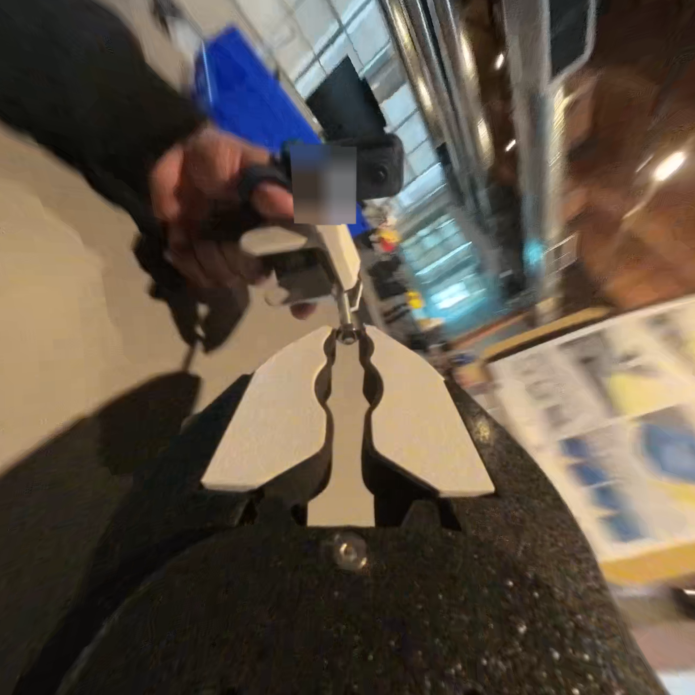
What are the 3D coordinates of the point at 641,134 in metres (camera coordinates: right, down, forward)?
(2.710, -1.962, 2.690)

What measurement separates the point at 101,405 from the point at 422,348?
4528 millimetres

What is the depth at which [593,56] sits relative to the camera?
2275mm

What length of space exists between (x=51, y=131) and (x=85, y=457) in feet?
0.65

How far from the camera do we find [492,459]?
6.8 cm

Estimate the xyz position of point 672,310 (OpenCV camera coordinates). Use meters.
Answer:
(0.509, -0.058, 0.457)

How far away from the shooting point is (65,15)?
15.9cm

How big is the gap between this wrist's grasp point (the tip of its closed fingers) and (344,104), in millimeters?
5463

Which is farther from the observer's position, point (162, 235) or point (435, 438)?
point (162, 235)

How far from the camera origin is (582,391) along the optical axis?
0.43 meters

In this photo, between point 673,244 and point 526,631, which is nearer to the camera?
point 526,631

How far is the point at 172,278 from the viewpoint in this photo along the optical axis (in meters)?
0.22

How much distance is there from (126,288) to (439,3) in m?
5.28

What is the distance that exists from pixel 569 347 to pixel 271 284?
463mm

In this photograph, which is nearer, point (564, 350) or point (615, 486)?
point (615, 486)

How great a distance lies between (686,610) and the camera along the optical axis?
3617mm

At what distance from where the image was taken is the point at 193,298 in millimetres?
230

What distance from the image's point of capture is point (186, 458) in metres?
0.07

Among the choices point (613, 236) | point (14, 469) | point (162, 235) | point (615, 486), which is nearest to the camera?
point (14, 469)

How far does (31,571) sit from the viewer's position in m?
0.10

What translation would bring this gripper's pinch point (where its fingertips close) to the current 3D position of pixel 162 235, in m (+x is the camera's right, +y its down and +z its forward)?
(-0.144, -0.077, 0.085)

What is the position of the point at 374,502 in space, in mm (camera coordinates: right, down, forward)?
(28, 163, 306)

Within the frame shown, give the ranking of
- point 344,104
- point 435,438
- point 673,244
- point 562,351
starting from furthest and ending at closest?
point 344,104
point 673,244
point 562,351
point 435,438

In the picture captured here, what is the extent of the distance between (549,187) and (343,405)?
3799mm

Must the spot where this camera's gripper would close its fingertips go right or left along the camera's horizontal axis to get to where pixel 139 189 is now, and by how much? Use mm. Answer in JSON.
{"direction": "left", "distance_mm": 150}

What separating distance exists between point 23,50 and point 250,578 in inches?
10.72

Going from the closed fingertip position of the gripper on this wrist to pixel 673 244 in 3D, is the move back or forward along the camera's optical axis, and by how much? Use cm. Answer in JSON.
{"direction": "forward", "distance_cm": 249.1}
